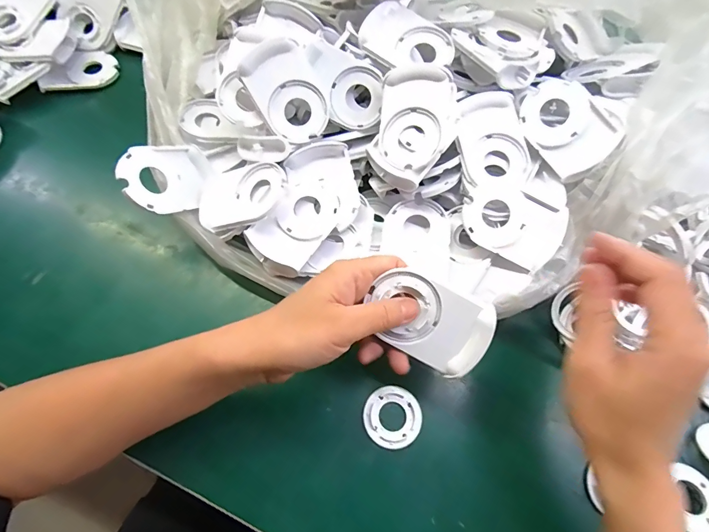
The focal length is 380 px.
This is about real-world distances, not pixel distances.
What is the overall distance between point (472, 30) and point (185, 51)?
0.902ft

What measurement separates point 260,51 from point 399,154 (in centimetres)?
14.3

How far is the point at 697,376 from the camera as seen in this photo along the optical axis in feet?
0.61

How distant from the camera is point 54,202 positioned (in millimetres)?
364

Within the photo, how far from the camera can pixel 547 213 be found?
0.31 m

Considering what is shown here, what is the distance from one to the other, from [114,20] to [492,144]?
45.0 centimetres

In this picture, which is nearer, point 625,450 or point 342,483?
point 625,450

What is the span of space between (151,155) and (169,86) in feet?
0.32

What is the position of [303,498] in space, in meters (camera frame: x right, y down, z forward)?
(-0.036, 0.164, 0.270)

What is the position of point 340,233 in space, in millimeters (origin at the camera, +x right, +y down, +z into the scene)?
(-12, -29, 335)

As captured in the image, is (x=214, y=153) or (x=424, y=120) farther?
(x=214, y=153)

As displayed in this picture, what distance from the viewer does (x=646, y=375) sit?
7.87 inches

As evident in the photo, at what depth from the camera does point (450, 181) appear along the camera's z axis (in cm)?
33.0

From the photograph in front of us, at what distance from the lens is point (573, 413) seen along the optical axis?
221 millimetres

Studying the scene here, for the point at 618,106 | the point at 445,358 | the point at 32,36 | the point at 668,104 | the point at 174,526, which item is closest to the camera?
the point at 445,358

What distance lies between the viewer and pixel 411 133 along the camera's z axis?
1.076ft

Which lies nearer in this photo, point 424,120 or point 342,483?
point 342,483

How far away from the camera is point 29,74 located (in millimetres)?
406

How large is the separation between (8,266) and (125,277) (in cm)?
10.2

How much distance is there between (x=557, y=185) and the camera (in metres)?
0.33

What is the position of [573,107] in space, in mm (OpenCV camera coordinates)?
(184, -133, 322)

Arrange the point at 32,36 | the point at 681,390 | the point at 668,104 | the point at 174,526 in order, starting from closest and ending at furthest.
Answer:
the point at 681,390 → the point at 668,104 → the point at 174,526 → the point at 32,36

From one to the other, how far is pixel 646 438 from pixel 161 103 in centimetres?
43.4
